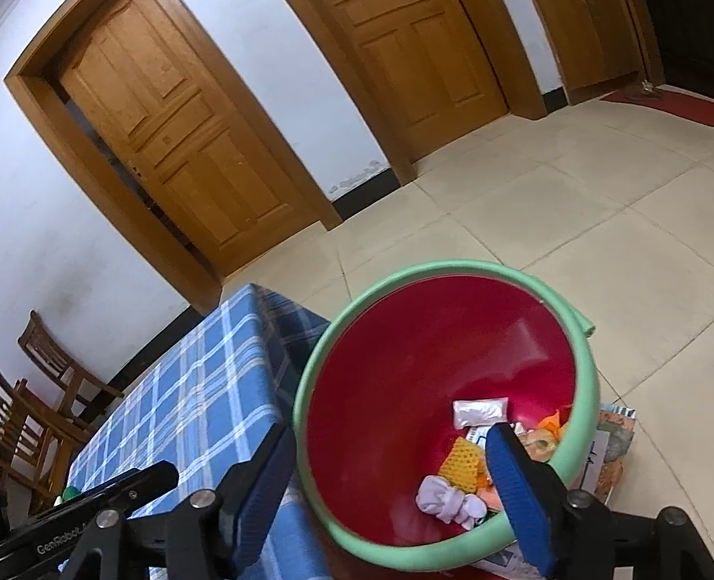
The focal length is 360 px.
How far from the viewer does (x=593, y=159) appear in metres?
1.176

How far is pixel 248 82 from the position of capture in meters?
1.384

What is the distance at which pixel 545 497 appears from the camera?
0.066 m

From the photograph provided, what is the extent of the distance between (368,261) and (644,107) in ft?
5.771

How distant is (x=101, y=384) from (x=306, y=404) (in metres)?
2.465

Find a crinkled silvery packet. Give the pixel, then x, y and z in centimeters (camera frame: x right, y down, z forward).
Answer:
[478, 413], at (15.0, 15.1, 40.3)

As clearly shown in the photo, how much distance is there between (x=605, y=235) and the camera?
0.889m

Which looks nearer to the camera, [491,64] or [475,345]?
[475,345]

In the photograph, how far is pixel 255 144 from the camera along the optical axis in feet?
5.671

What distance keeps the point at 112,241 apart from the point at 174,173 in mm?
518

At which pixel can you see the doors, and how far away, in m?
(185,126), 1.645 m

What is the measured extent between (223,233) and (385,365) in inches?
76.86

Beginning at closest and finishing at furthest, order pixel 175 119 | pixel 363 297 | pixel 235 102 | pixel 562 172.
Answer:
pixel 363 297
pixel 562 172
pixel 235 102
pixel 175 119

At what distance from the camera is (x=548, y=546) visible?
2.11 inches

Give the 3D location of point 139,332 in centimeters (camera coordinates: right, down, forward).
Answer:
(-139.4, 22.2, 195.7)

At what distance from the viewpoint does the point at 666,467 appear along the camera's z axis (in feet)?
1.341

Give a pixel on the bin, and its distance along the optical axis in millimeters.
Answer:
[388, 399], 376 millimeters

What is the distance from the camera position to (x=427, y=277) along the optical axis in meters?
0.315

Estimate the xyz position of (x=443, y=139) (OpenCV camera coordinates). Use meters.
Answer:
(0.481, -0.897, 1.922)

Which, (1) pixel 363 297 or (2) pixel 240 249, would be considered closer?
(1) pixel 363 297
